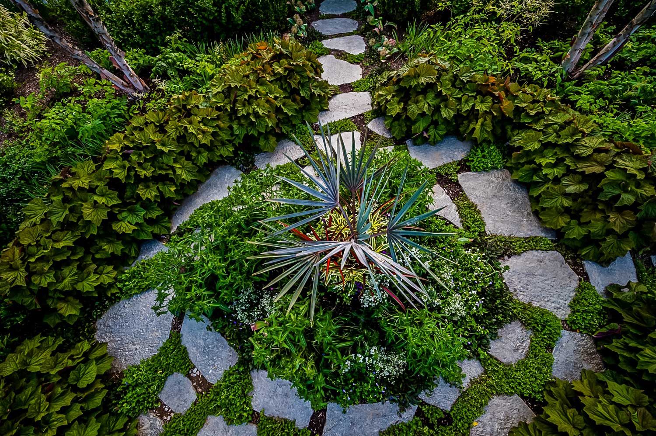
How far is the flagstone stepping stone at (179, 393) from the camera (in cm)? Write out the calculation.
Edges: (167, 377), (194, 401)
Actual size ≈ 24.8 cm
Size in pixels = sqrt((194 - 167)^2 + (401 - 377)^2) = 36 px
Focal length ≈ 320 px
Depth = focal length * actual size / size in pixels = 320 * 24.8 / 36 = 220.4 cm
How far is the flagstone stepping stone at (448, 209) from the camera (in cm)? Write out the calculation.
Edges: (432, 188), (462, 227)
Actual size ≈ 41.5 cm
Size in pixels = sqrt((462 - 432)^2 + (227 - 188)^2) = 49 px
Depth = focal length * actual size / size in pixels = 320 * 41.5 / 49 = 271.0 cm
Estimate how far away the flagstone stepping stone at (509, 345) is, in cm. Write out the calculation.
Edges: (523, 325), (498, 360)
Actual size ≈ 29.4 cm
Size in pixels = sqrt((523 - 498)^2 + (360 - 325)^2) = 43 px
Depth = focal length * actual size / size in pixels = 320 * 29.4 / 43 = 218.8 cm
